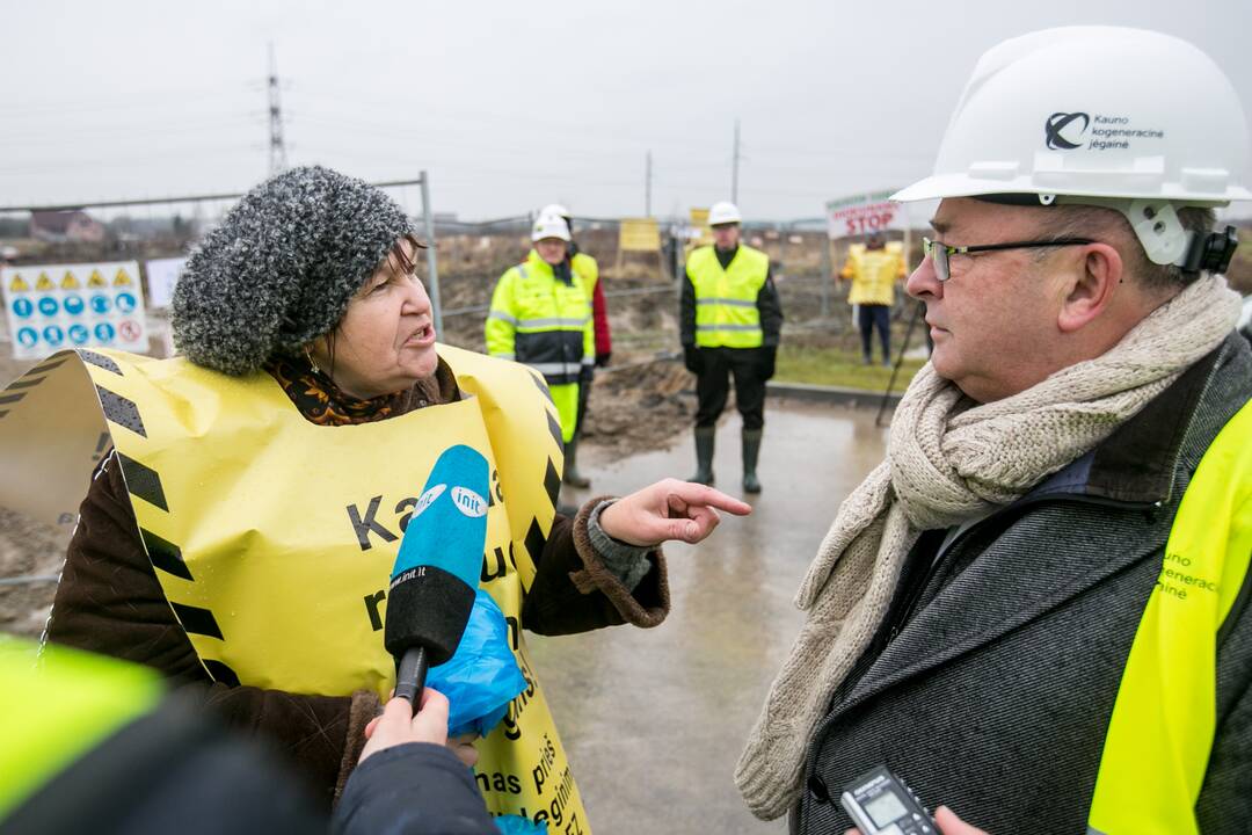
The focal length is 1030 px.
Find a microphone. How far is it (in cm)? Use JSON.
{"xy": [436, 567], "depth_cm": 80.7}
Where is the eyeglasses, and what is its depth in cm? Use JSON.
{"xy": [948, 251], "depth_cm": 93.5}
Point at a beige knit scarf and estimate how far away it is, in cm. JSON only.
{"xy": [945, 494], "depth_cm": 89.8}
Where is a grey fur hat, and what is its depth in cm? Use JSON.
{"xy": [282, 267], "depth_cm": 98.8}
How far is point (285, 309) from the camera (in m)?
0.999
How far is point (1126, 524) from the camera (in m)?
0.817
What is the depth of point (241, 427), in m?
0.957
